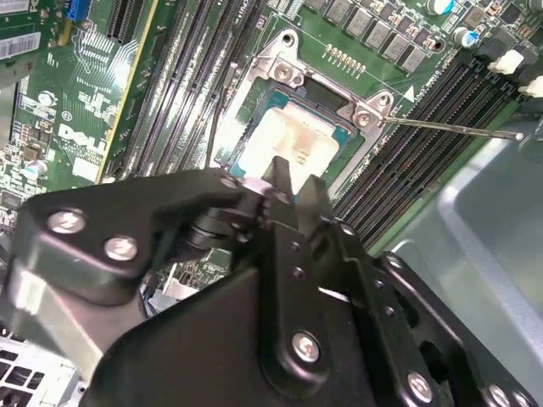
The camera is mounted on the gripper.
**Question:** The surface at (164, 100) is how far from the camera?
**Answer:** about 16.8cm

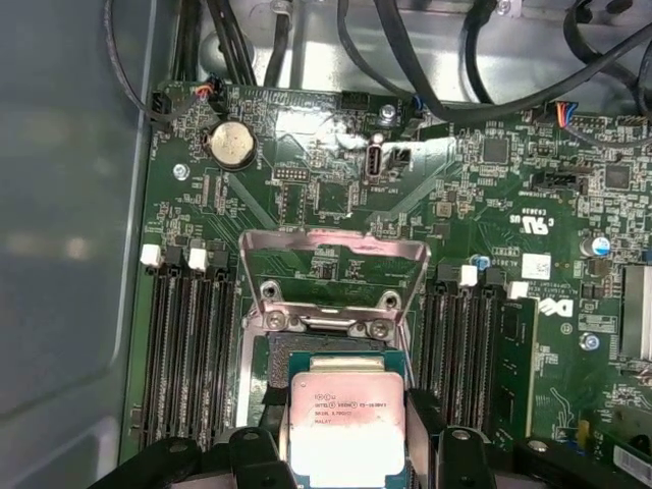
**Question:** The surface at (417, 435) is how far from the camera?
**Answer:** about 13.1cm

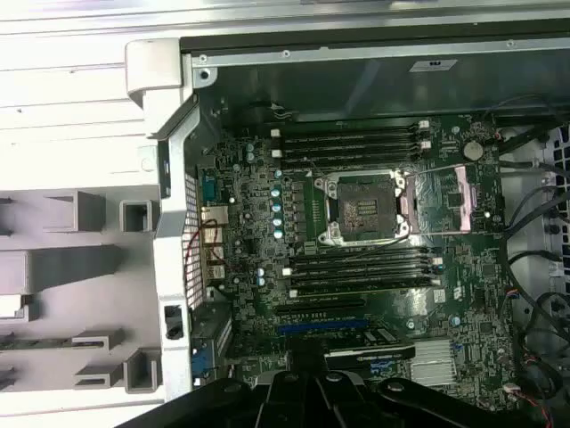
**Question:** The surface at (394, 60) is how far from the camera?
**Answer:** about 22.1cm

